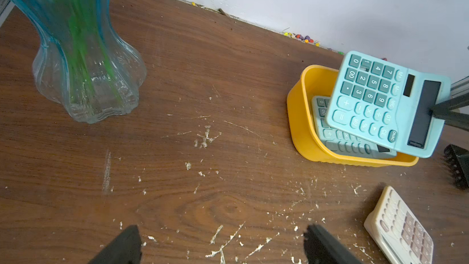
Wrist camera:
<question>I need to line up with the blue calculator at (374, 99). How far sideways in inches? Reply in plain English.</question>
<answer>Approximately 9.0 inches to the right.</answer>
<question>i need the depth for the storage box at (300, 130)
Measure in inches. Reply in plain English.</question>
<answer>I'd say 12.5 inches.</answer>
<question>lateral offset of the storage box at (300, 130) from the gripper fingers in inches? Reply in plain English.</question>
<answer>5.3 inches to the right, more or less.</answer>
<question>How far ahead along the tool axis is the blue calculator at (374, 99) from the TCP in inches? Reply in plain English.</question>
<answer>Around 8.2 inches forward.</answer>
